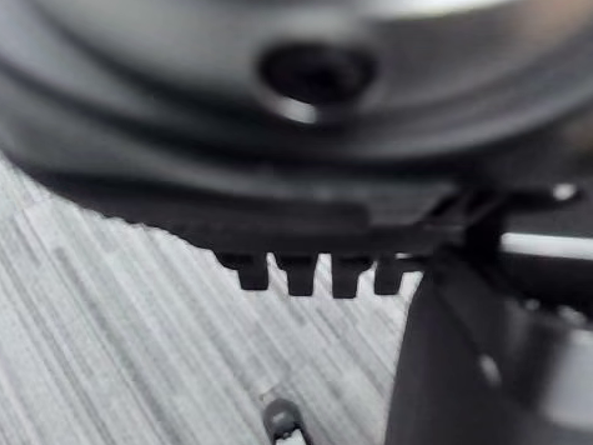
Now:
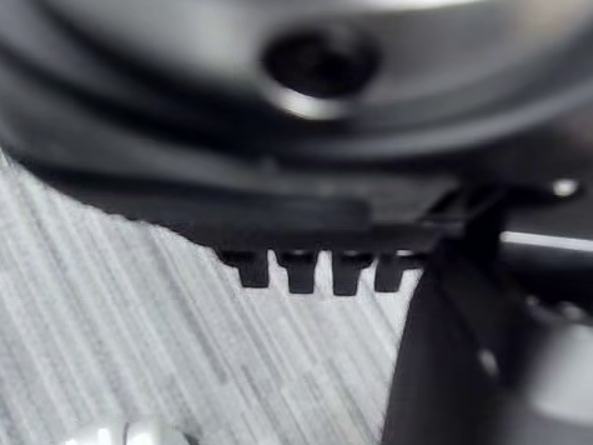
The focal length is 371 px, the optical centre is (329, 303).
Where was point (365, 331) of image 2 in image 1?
hidden
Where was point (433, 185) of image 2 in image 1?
on the gripper
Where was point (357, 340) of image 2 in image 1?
hidden
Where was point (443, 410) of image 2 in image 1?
on the gripper
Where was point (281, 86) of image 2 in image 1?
moved
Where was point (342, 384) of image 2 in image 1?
hidden
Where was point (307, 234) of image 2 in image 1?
on the gripper
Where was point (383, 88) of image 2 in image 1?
moved
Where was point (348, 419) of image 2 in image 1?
hidden
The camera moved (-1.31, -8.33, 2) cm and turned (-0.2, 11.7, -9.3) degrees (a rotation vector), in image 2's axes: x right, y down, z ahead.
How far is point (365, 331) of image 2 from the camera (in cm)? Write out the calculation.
In image 1: hidden, so can't triangulate
Depth by eye ≈ 49.3 cm
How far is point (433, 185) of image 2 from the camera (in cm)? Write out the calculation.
In image 1: it moves with the camera, so can't triangulate
Depth by eye ≈ 5.2 cm
